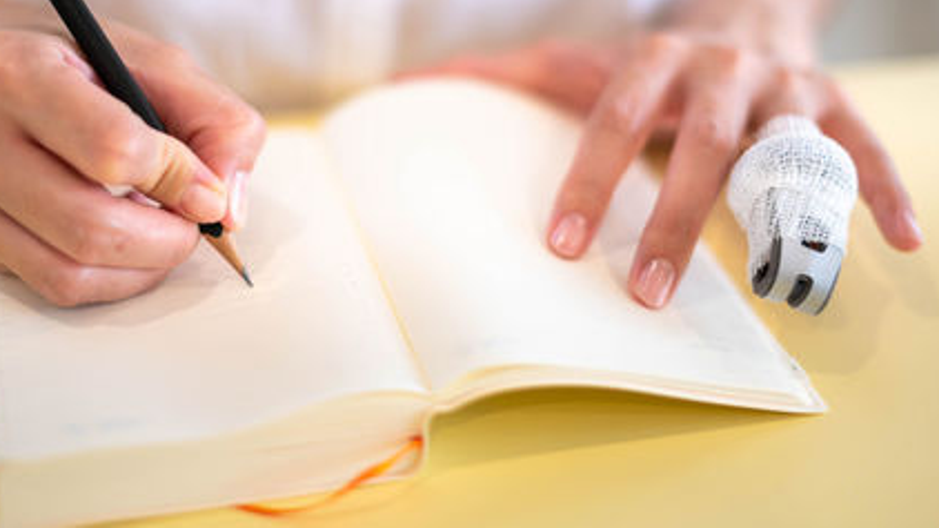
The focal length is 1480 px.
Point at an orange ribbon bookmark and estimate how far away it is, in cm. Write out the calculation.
Location: (341, 491)
Edges: (236, 509), (421, 446)
Span in the image = √((421 − 236)² + (509 − 446)²) = 195 px
Actual span ≈ 5.3 cm
Depth = focal length × actual span / span in the image = 1480 × 5.3 / 195 = 40.2 cm
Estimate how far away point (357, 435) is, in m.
0.406
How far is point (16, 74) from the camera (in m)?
0.406
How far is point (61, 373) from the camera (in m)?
0.407
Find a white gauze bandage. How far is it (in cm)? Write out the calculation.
Location: (793, 210)
Edges: (791, 116), (799, 308)
Span in the image = √((799 − 791)² + (308 − 116)²) = 192 px
Actual span ≈ 5.7 cm
Depth = focal length × actual span / span in the image = 1480 × 5.7 / 192 = 43.9 cm
